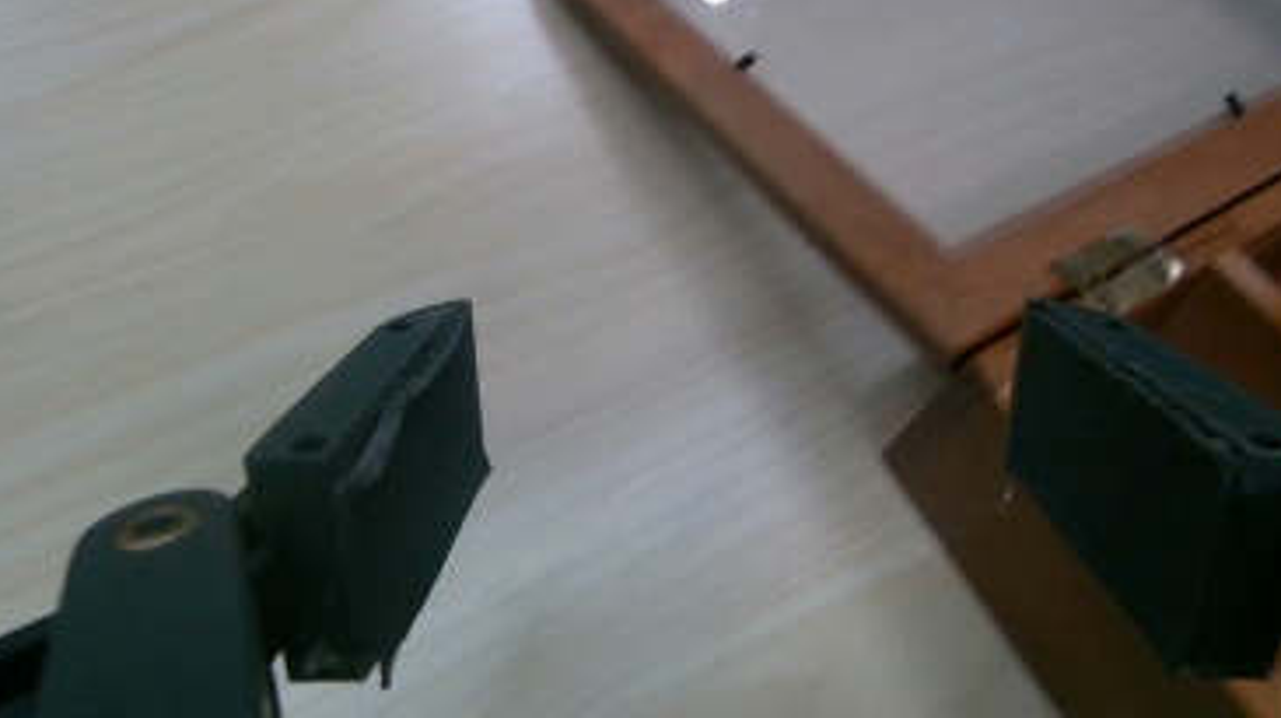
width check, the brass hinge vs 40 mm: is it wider No.
